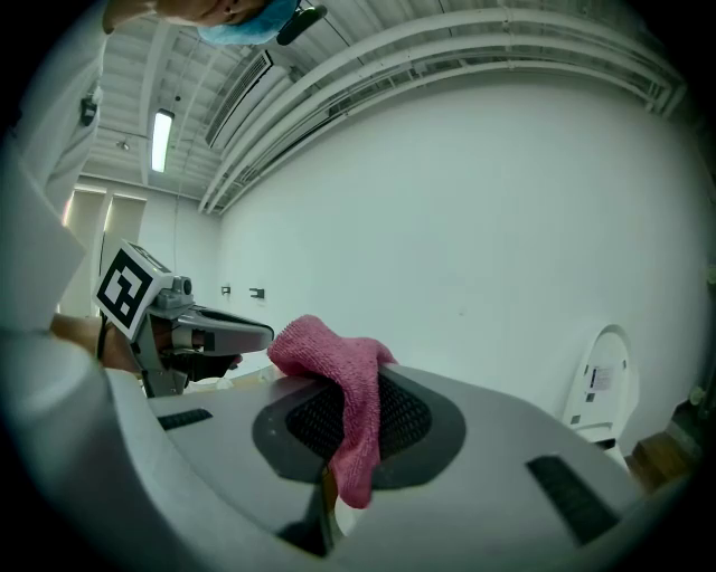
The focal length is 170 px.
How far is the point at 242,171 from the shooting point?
1806mm

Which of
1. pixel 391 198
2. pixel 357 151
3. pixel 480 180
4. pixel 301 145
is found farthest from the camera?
pixel 301 145

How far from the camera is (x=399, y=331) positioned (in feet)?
2.862

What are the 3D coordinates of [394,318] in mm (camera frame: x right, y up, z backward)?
(181, -209, -895)

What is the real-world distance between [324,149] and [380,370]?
177.0 centimetres

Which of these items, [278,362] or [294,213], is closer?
[278,362]

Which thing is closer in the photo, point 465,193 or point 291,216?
point 465,193

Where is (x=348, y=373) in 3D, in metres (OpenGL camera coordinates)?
(-0.006, -0.048, -0.080)

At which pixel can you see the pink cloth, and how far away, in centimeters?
(360, 390), 7.9 centimeters

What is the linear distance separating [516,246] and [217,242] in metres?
4.360

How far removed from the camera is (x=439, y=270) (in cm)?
78.8

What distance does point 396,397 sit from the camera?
76 millimetres

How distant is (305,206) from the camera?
1.353 meters

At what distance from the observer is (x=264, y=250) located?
1.683 m

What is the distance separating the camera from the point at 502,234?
0.633 metres

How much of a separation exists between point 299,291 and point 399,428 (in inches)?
53.31

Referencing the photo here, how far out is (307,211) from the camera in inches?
52.71

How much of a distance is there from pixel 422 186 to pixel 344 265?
0.673 meters
